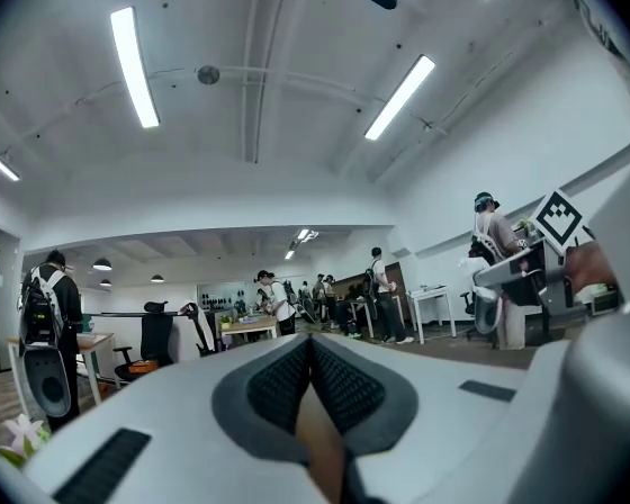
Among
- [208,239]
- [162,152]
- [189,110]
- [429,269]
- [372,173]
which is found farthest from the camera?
[208,239]

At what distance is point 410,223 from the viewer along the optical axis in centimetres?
313.8

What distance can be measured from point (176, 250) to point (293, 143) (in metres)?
4.87

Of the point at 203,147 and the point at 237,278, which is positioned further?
the point at 237,278

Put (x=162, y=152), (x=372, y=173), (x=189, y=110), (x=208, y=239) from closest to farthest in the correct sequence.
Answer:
(x=189, y=110) < (x=162, y=152) < (x=372, y=173) < (x=208, y=239)

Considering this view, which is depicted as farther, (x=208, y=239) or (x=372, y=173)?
(x=208, y=239)

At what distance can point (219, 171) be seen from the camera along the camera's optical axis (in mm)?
2399

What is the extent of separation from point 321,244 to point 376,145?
11.776ft

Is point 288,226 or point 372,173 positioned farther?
point 372,173

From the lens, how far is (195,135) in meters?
1.96

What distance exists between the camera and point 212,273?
187.29 inches

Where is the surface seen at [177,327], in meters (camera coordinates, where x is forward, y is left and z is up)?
(1.584, 1.642, -0.920)

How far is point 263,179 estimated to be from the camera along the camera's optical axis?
8.625ft

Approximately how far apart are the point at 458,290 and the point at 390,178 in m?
2.60

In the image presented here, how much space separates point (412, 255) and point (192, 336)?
390.6 centimetres

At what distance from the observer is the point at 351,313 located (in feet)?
14.55

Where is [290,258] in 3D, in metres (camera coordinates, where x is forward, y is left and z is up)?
(5.544, 0.798, -0.206)

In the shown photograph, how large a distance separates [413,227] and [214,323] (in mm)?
3735

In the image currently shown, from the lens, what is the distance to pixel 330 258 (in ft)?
18.72

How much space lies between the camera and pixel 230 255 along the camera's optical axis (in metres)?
5.02

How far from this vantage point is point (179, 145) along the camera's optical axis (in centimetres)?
202.4

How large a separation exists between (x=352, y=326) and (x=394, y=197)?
289.2 centimetres

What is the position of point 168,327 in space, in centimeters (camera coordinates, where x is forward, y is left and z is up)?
(144.4, 164.5, -86.5)
